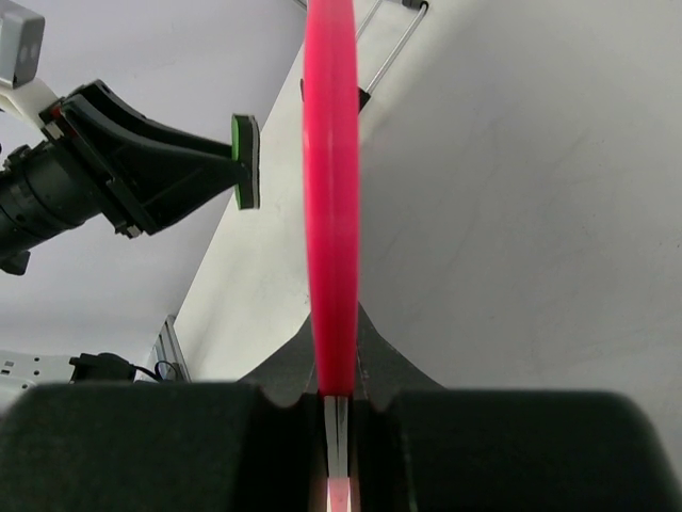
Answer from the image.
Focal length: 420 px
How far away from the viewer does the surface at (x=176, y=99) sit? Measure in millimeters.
788 mm
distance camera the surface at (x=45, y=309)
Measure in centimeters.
76.2 cm
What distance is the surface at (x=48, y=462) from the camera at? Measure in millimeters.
30 mm
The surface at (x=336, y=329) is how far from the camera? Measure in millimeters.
69 mm
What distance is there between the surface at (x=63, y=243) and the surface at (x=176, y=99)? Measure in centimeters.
33.9 cm
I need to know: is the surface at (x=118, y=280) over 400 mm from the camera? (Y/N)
Y
